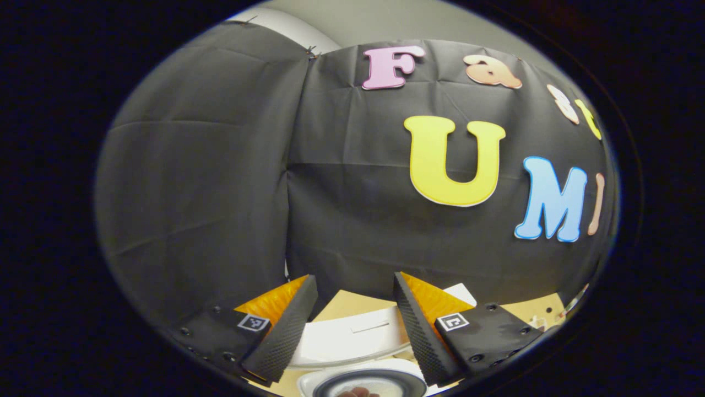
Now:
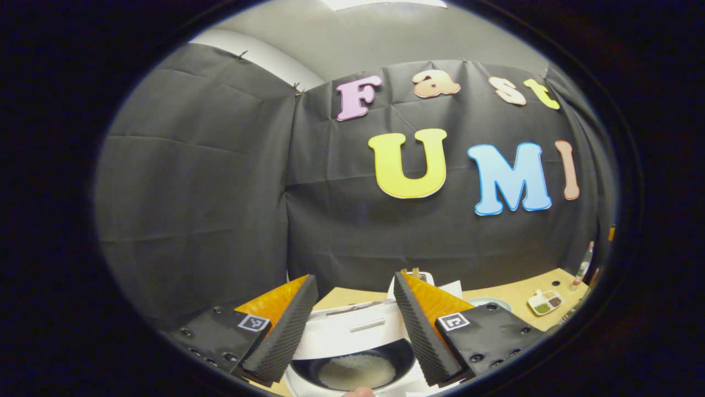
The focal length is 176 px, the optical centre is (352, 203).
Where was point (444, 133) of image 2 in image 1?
[502, 132]
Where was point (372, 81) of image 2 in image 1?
[412, 51]
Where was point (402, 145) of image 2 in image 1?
[449, 135]
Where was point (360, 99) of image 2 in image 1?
[395, 68]
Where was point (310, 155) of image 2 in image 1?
[323, 129]
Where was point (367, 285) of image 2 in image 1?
[376, 291]
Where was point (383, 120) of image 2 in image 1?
[426, 98]
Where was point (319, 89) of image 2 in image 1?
[340, 52]
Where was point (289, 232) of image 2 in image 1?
[290, 222]
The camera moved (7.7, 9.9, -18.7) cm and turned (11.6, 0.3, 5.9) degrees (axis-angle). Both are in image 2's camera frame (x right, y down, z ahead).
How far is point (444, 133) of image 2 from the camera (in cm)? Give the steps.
Match in image 1: (502, 132)
Lens distortion: too large to triangulate
Depth ≈ 63.8 cm
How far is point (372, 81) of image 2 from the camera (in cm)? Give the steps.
Match in image 1: (412, 51)
Lens distortion: too large to triangulate
Depth ≈ 80.0 cm
